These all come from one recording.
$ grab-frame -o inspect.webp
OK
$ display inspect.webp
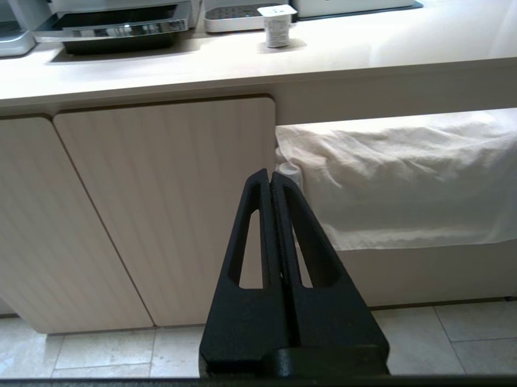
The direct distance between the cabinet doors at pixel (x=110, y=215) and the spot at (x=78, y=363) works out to 667 mm.
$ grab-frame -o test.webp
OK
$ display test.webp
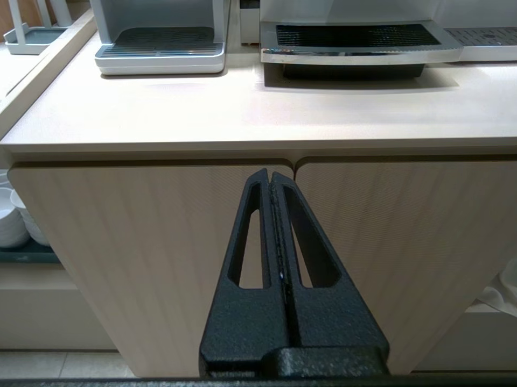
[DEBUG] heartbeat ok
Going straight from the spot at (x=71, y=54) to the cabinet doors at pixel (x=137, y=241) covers 371 mm.
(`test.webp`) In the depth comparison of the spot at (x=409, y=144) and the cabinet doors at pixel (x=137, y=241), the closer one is the spot at (x=409, y=144).
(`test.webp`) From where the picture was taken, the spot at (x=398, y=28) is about 582 mm away.
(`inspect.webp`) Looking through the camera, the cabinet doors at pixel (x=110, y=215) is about 776 mm away.
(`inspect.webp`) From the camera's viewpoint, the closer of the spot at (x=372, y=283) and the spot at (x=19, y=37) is the spot at (x=19, y=37).
